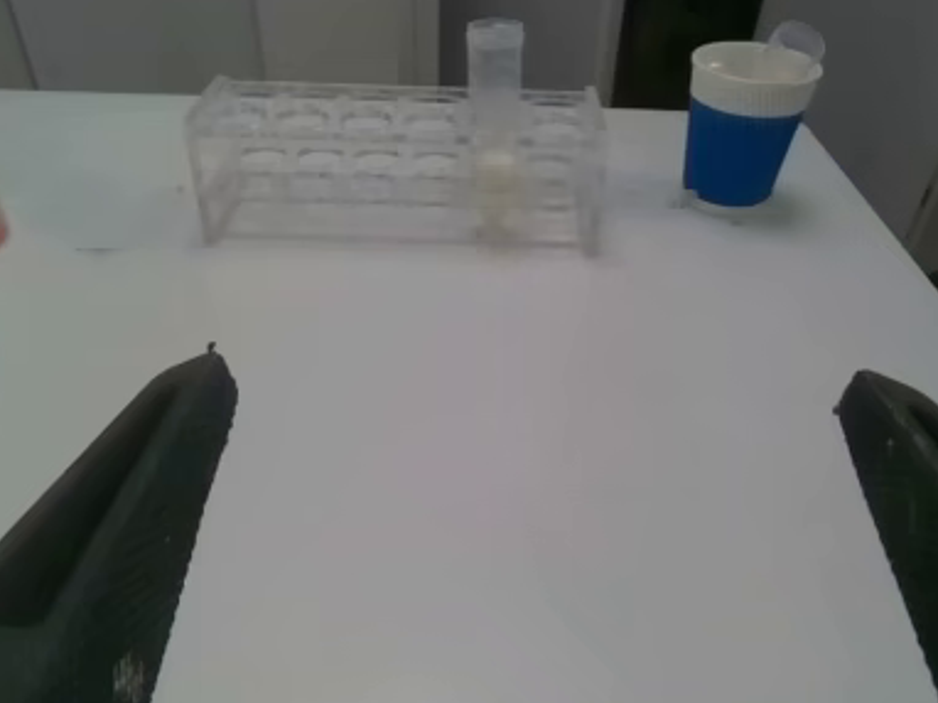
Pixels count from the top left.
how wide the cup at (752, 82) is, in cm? 6.3 centimeters
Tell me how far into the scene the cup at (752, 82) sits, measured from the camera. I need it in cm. 46.2 centimeters
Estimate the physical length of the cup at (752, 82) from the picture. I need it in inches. 4.0 inches
